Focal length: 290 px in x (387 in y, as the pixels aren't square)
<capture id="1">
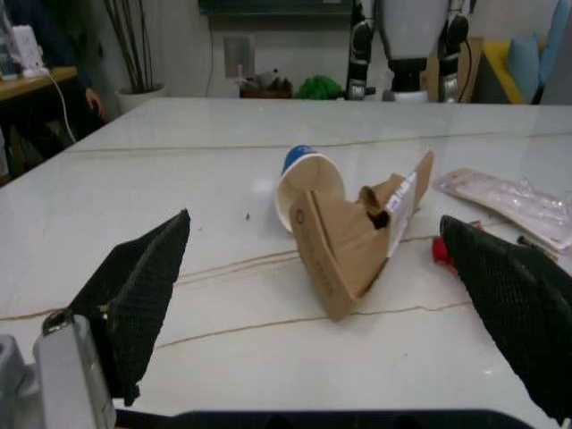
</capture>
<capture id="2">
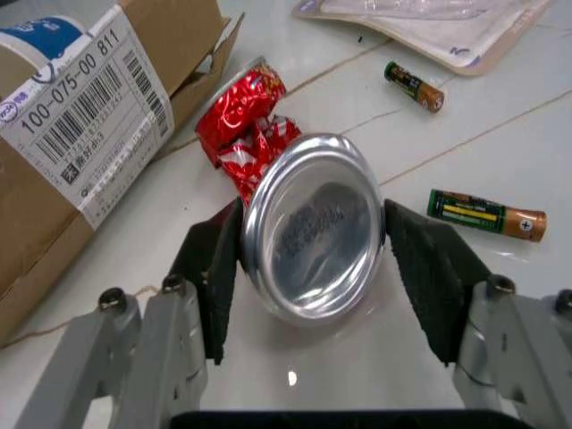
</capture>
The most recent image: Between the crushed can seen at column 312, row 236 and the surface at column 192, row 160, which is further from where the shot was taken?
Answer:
surface at column 192, row 160
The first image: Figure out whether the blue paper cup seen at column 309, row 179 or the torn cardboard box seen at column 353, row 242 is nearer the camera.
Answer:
torn cardboard box
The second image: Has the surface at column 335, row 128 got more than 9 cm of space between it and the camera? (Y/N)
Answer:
Y.
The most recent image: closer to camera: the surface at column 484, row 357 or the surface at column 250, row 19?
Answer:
surface at column 484, row 357
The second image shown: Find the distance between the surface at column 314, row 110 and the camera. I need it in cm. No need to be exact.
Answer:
20
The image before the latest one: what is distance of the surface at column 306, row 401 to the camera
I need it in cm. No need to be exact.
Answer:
23
